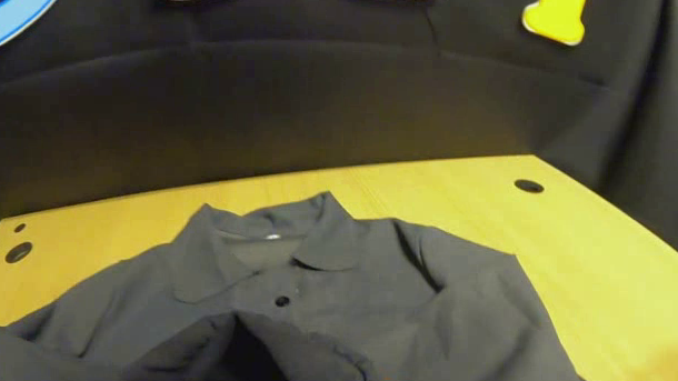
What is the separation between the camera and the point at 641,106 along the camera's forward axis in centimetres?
51.2

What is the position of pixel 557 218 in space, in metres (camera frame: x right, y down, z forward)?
(0.335, 0.039, 0.473)

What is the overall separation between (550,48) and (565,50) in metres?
0.038

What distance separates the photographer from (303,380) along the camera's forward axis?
125 millimetres

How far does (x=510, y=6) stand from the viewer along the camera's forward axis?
1.393 ft

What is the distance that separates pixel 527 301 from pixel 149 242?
1.464 ft

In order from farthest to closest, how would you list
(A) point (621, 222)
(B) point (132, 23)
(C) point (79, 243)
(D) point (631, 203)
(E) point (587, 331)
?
1. (D) point (631, 203)
2. (A) point (621, 222)
3. (C) point (79, 243)
4. (B) point (132, 23)
5. (E) point (587, 331)

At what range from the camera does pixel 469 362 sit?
22.9cm

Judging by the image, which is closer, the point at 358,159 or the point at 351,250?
the point at 351,250

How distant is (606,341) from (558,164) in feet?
1.723

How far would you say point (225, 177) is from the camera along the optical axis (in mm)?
551

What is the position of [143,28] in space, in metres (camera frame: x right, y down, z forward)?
(-0.236, -0.233, 0.345)

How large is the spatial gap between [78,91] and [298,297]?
41.8 centimetres

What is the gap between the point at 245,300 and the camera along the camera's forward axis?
1.065ft

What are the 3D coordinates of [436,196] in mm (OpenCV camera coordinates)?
(144, 7, 514)

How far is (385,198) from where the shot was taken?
50.3 cm

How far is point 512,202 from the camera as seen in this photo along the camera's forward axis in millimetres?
505

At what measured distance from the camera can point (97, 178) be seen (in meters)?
0.479

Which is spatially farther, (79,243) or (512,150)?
(512,150)

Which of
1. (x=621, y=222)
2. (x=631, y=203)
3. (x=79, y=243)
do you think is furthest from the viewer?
(x=631, y=203)

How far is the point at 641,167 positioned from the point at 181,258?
802mm

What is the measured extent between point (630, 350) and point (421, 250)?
10.36 inches

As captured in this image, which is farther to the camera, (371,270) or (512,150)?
(512,150)
